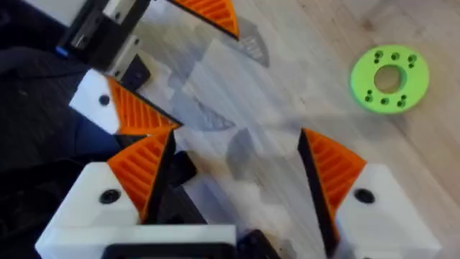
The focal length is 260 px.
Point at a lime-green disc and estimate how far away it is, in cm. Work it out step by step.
Location: (387, 55)
Opposite edges: (389, 45), (389, 113)
Apparent span = 113 - 45 = 68 px
Physical span: about 8.5 cm
Depth = focal length * physical span / apparent span = 260 * 8.5 / 68 = 32.5 cm
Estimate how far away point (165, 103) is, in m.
0.429
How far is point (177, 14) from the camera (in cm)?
41.0
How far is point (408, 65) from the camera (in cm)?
32.6
